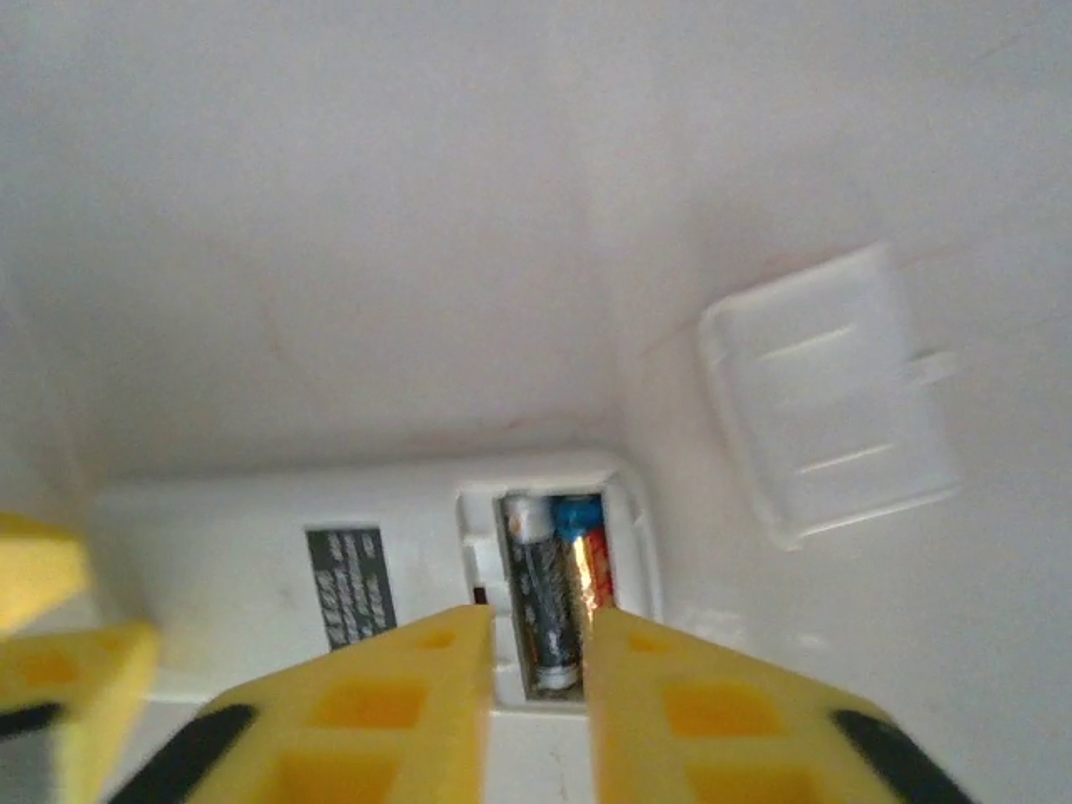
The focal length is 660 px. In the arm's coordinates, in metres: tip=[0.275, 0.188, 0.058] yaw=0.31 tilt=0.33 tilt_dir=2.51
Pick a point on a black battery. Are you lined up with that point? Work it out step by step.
Black battery: at (541, 607)
Spot straight below the gripper: (578, 540)
Error right in the picture ≈ -0.006 m
Error up in the picture ≈ -0.014 m
Picture right, in the arm's axes = (cos(yaw), sin(yaw)) = (cos(0.31), sin(0.31)) = (0.952, 0.305)
Picture up, in the arm's axes = (-sin(yaw), cos(yaw)) = (-0.305, 0.952)
Move = error right × picture right + error up × picture up = -0.006 × (0.952, 0.305) + (-0.014) × (-0.305, 0.952) = (-0.001, -0.015) m
Target = tip + move = (0.275, 0.188) + (-0.001, -0.015) = (0.274, 0.173) m
Length of the move = √((-0.001)² + (-0.015)²) = 0.015 m
Lined up (within 0.02 m)? 0.015 < 0.02, so yes
